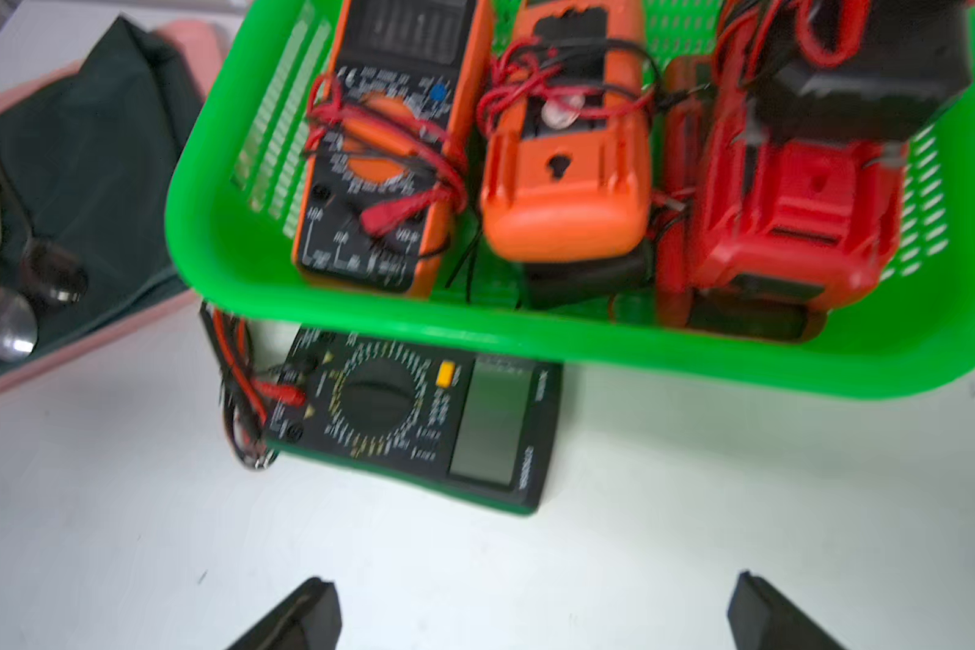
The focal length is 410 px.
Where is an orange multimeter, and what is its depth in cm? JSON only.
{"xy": [391, 102], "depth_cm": 21.7}
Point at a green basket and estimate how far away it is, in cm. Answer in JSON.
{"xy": [897, 344], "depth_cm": 16.3}
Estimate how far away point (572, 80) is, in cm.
20.4
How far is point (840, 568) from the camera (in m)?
0.22
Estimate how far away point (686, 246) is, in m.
0.22
